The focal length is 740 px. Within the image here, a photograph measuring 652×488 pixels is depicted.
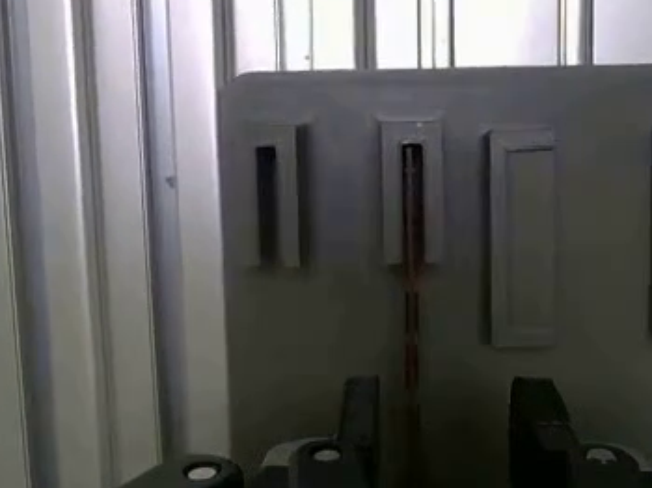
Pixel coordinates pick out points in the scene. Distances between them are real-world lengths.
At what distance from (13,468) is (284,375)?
0.089 metres

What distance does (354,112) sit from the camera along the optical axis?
0.196m

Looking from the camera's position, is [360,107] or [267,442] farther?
[267,442]

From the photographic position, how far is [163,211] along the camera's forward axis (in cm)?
21.7

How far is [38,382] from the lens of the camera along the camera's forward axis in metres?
0.228

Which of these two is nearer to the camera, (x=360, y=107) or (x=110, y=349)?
(x=360, y=107)

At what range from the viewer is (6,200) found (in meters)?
0.218

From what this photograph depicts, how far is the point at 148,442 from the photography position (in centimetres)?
22.7

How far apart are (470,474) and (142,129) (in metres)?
0.136

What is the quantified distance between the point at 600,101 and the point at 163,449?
161mm

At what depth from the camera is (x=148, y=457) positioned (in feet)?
0.744

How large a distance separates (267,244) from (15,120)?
8.3 centimetres

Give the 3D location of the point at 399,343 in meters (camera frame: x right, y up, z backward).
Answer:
(0.021, -0.028, -0.207)

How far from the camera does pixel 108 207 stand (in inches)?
8.53

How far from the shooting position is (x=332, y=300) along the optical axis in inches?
8.14

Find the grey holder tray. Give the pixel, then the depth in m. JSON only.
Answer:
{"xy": [602, 233], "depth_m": 0.197}

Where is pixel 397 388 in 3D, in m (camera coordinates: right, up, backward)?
(0.021, -0.040, -0.209)

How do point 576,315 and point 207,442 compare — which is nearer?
point 576,315
